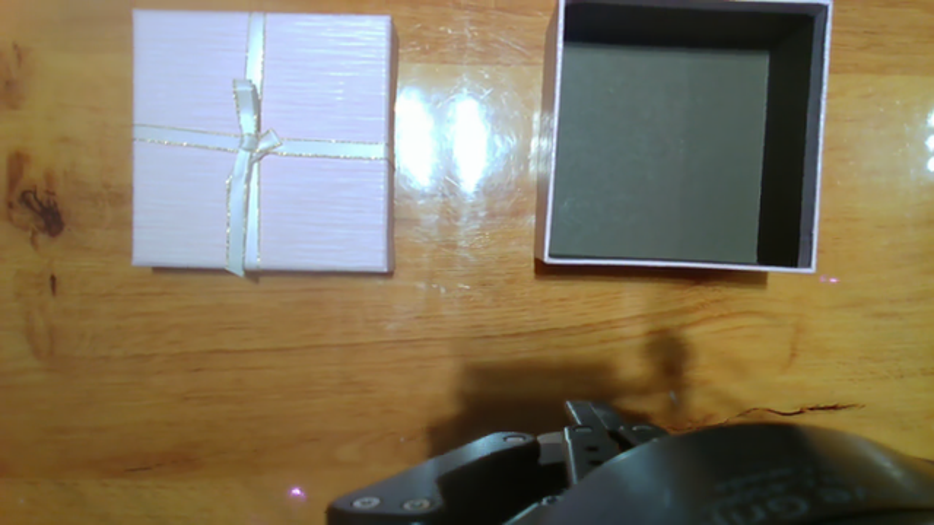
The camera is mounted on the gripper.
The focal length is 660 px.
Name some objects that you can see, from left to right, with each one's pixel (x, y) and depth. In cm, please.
- white gift box lid: [324, 79], 38.7 cm
- open empty box: [680, 133], 42.1 cm

